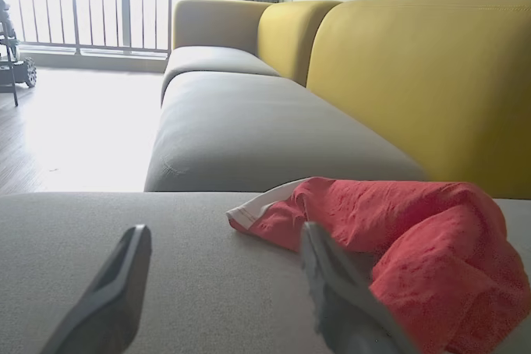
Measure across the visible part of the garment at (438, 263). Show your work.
Actual span ~ 21.1 cm
Edges: (312, 178), (521, 320)
Apparent span = sqrt((521 - 312)**2 + (320 - 178)**2) = 253 px
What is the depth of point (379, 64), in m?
1.031
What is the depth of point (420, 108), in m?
0.841
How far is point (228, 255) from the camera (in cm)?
36.9
